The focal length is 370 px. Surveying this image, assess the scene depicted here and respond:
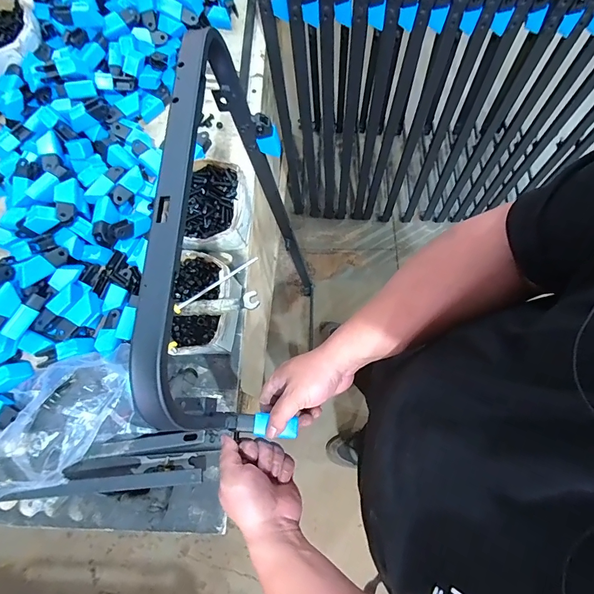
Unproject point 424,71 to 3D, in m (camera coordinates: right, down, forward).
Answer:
(0.479, -0.842, 1.370)

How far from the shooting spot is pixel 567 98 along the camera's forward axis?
0.962 metres

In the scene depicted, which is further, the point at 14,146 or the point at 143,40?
the point at 143,40

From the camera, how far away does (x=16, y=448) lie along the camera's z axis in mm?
558

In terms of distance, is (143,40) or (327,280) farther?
(327,280)

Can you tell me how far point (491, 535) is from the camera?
0.777ft

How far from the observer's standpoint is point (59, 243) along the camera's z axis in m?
0.634

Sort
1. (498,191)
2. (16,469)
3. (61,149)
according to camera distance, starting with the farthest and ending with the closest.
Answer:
1. (498,191)
2. (61,149)
3. (16,469)

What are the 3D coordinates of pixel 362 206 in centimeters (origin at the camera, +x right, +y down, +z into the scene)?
(27.5, -38.0, 154.4)

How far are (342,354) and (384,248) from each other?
1120 mm

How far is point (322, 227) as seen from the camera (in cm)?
152.9

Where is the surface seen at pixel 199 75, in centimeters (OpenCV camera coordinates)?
(-10.8, -24.5, 40.4)

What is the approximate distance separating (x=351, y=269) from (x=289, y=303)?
0.285 meters

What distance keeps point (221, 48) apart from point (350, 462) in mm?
1175

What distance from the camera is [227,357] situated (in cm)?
62.0

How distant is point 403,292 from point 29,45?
3.172ft

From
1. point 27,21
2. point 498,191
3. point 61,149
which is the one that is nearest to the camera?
point 61,149

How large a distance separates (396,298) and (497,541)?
0.228m

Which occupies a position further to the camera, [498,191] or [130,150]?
[498,191]

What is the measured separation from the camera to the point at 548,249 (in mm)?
280

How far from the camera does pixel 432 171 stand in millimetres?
1552

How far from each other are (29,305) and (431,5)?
92.4 centimetres

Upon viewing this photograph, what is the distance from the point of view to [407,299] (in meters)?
0.392
